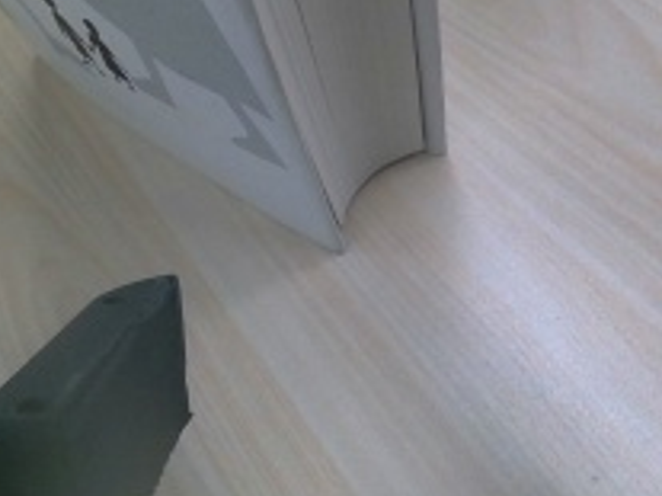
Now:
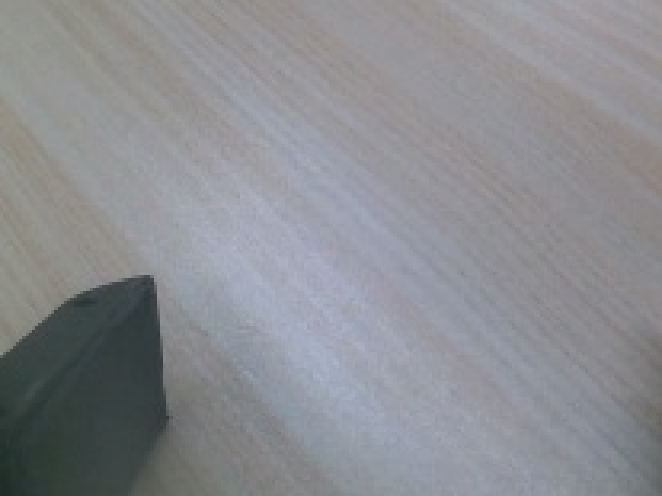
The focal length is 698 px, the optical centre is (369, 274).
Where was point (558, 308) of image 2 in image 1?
[547, 438]
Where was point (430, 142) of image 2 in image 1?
[471, 301]
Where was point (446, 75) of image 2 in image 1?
[488, 245]
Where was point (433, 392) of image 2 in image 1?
[455, 492]
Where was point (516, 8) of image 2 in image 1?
[548, 185]
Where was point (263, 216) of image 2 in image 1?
[351, 354]
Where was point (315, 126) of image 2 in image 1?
[390, 284]
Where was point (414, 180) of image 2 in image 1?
[456, 332]
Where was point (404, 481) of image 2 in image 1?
out of view
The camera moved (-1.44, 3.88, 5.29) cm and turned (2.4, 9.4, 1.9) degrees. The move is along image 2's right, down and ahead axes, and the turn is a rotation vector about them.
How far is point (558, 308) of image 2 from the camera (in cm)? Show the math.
Same point in image 1: (547, 438)
Lens distortion: small
Corrected for the turn = (547, 438) rotated by (-2.4, -9.4, -1.9) degrees = (436, 460)
Disparity in y = 460 - 308 = 152 px
Pixels from centre = 460 - 274 = 186 px
Depth = (focal length · move down - pixels from centre · move ahead) / disparity = (698 · 3.88 - 186 · 5.29) / 152 = (2708.24 - 983.94) / 152 = 1724.3 / 152 = 11.3 cm
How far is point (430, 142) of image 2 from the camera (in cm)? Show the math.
Same point in image 1: (471, 301)
Lens distortion: small
Corrected for the turn = (471, 301) rotated by (-2.4, -9.4, -1.9) degrees = (357, 328)
Disparity in y = 328 - 142 = 186 px
Pixels from centre = 328 - 274 = 54 px
Depth = (focal length · move down - pixels from centre · move ahead) / disparity = (698 · 3.88 - 54 · 5.29) / 186 = (2708.24 - 285.66) / 186 = 2422.58 / 186 = 13.0 cm
